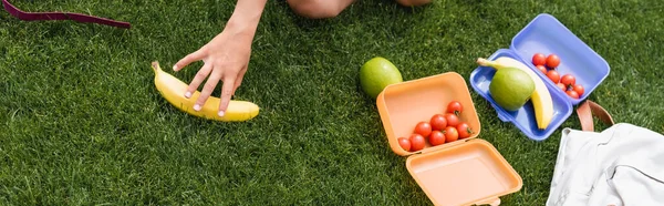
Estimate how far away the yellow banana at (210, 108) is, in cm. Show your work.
Endpoints: (151, 67), (258, 113)
Real span ~ 41.0 cm
Span in the image = sqrt((258 - 151)**2 + (113 - 67)**2) = 116 px
Focal length ~ 620 px
Depth = focal length * real span / span in the image = 620 * 41.0 / 116 = 219.1 cm
